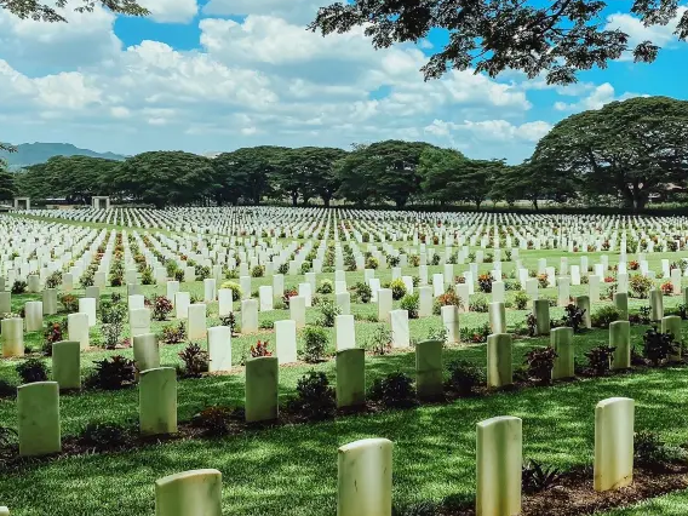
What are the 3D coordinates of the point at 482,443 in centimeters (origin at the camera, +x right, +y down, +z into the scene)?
(85, 114, 395)

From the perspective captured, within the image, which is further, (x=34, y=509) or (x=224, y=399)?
(x=224, y=399)

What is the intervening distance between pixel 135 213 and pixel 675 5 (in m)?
57.4

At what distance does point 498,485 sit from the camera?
404 centimetres

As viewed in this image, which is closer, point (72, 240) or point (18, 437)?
point (18, 437)

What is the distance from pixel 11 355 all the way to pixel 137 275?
777 cm

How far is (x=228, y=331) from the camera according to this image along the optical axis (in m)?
8.15

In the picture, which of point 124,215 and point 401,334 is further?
point 124,215

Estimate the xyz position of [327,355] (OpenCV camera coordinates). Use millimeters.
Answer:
(-235, 1411, 9306)

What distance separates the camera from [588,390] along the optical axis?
281 inches

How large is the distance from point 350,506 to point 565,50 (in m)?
8.20

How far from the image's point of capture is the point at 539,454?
5.26 metres

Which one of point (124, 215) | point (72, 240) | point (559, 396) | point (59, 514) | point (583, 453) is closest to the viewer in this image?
point (59, 514)

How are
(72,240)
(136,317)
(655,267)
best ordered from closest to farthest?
(136,317) < (655,267) < (72,240)

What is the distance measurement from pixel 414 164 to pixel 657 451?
7548cm

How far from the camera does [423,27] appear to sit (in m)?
8.79

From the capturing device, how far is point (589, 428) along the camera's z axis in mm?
5894

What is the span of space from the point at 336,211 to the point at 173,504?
60.8 m

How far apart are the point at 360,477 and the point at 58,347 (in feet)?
15.8

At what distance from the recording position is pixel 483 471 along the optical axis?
13.1 ft

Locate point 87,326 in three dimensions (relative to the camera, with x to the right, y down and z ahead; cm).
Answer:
(-398, 105, 995)

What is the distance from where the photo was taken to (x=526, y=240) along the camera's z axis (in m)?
29.1

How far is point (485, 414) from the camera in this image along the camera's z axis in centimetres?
633
